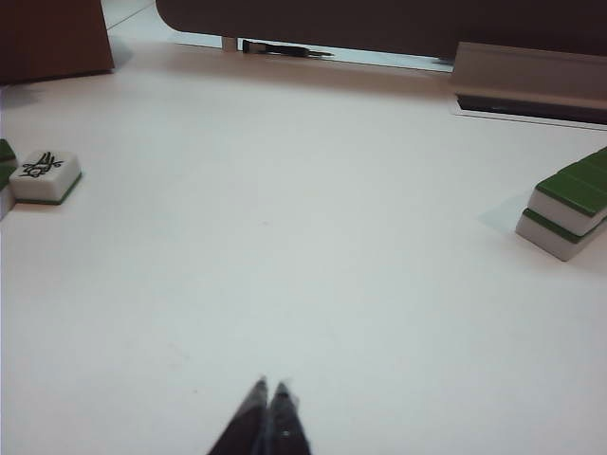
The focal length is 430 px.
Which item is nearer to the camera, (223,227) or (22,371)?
(22,371)

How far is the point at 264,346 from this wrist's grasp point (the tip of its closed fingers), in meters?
0.151

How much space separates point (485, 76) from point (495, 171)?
238mm

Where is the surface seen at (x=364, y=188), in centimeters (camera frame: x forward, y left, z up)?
(37.8, -4.7, 3.6)

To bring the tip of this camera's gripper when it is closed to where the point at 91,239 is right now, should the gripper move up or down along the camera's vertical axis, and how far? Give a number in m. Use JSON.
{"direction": "up", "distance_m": 0.030}

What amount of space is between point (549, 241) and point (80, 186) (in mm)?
369

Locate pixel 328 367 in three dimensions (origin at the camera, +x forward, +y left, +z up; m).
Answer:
(0.234, -0.009, -0.075)

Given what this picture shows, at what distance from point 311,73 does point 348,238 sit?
352mm

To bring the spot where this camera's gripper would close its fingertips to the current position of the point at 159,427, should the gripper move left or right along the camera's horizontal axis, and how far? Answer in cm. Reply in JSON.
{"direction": "left", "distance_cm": 6.2}

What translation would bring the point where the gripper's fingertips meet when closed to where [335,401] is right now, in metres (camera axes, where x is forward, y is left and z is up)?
(0.124, -0.021, -0.050)

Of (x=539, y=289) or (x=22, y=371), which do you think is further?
(x=539, y=289)

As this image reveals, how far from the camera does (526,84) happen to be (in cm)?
59.2

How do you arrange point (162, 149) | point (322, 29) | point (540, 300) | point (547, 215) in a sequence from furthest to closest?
1. point (322, 29)
2. point (162, 149)
3. point (547, 215)
4. point (540, 300)

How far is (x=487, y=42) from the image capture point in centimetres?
59.3

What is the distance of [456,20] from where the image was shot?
577 millimetres

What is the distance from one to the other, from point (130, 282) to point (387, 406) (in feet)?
0.563

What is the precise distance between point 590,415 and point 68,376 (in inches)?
10.56

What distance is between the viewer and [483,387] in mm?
232

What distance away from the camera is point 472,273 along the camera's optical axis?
11.87 inches

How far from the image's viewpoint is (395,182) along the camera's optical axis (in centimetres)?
38.9

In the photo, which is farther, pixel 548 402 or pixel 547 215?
pixel 547 215

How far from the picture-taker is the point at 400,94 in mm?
560

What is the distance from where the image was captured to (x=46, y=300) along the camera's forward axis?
257 millimetres

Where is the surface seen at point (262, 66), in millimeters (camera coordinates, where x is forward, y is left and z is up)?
(603, 69, 226)

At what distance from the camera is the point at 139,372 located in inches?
8.84

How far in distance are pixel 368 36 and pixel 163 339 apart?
0.515m

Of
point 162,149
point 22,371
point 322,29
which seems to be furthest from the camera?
point 322,29
